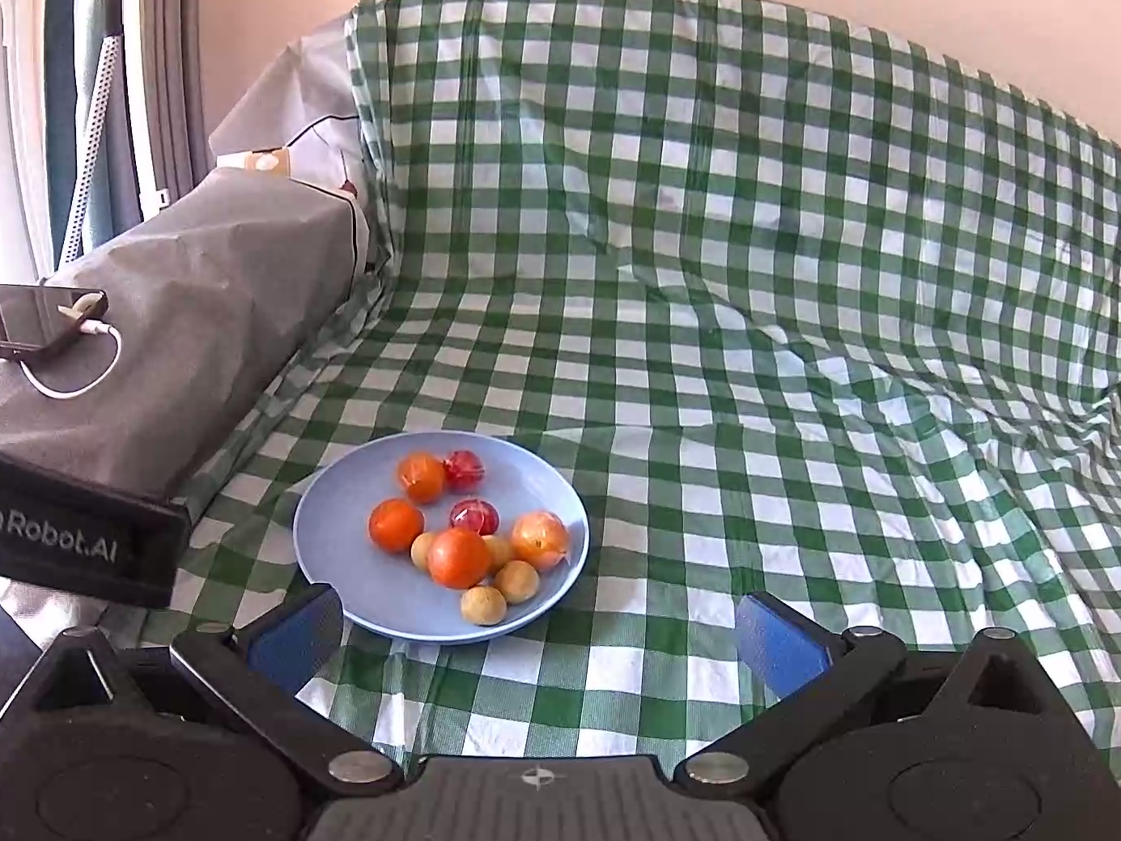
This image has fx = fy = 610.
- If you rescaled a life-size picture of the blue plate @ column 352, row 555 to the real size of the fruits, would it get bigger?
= no
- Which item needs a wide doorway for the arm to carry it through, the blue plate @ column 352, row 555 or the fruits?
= the blue plate
